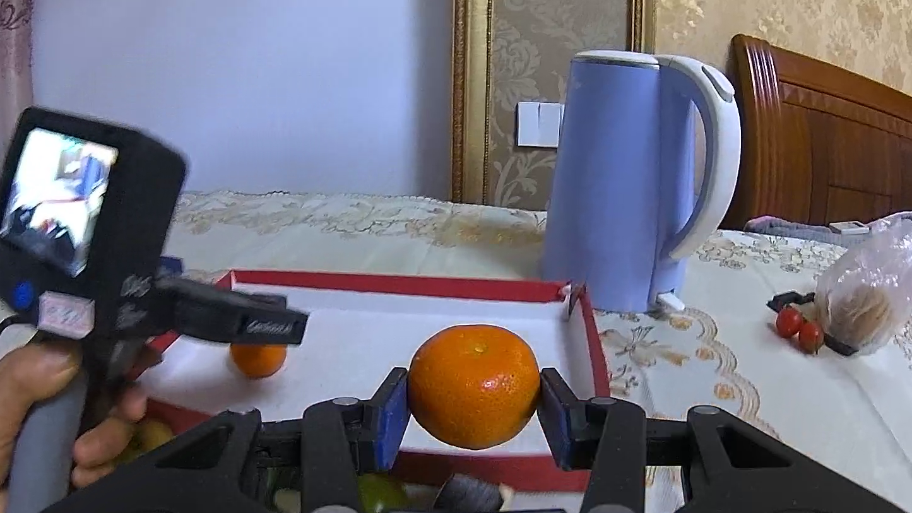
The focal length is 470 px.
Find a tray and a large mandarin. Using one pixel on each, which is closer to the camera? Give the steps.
Tray: at (517, 471), depth ≈ 22.1 cm
Large mandarin: at (474, 385), depth ≈ 12.3 cm
Comparison: 12.3 < 22.1
Closer to the camera: large mandarin
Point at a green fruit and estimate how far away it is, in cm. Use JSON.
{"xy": [379, 496], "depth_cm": 19.6}
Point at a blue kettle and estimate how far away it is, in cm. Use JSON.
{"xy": [631, 180], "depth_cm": 37.9}
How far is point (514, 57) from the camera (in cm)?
86.2
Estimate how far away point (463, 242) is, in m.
0.567
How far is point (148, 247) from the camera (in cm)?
13.8
